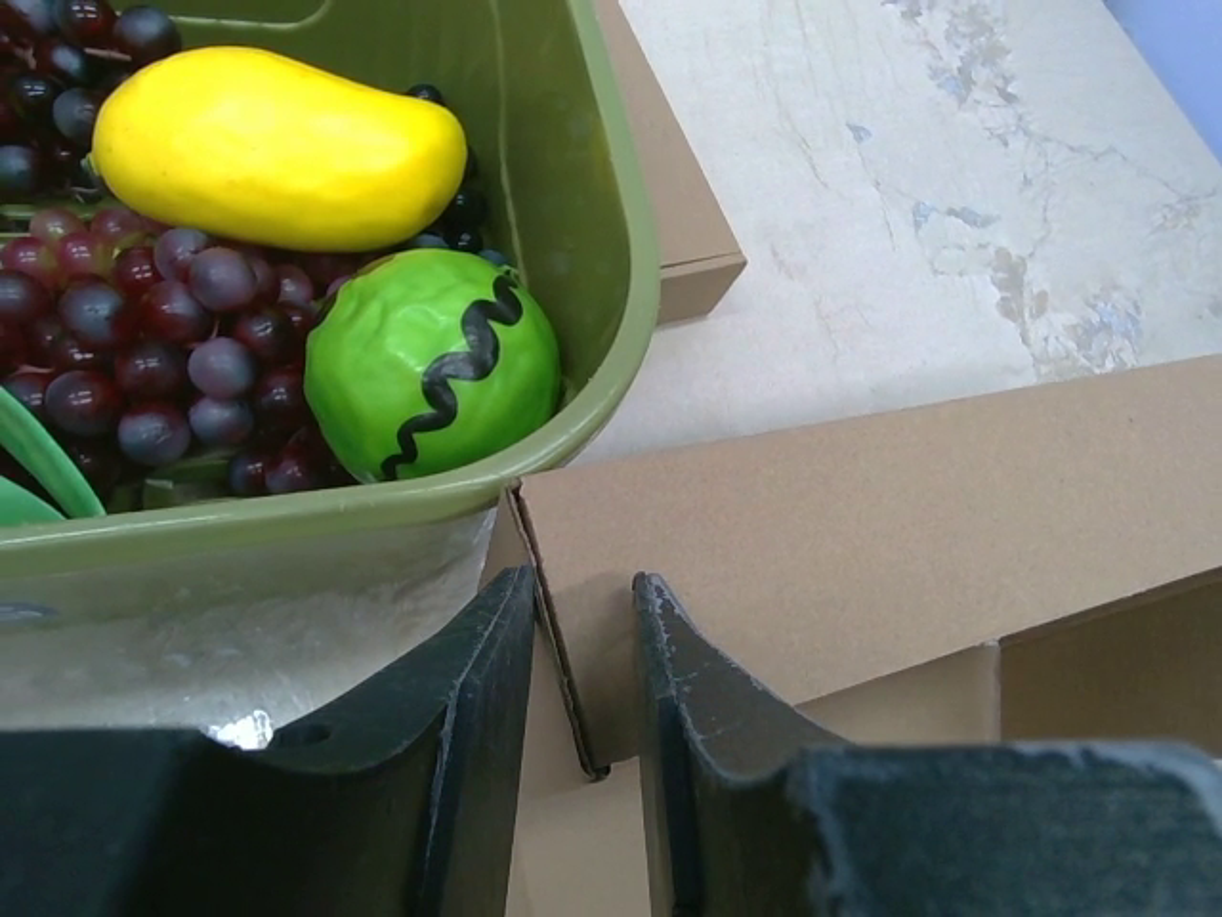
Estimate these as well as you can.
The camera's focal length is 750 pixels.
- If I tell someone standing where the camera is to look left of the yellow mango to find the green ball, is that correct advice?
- no
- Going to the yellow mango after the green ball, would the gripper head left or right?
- left
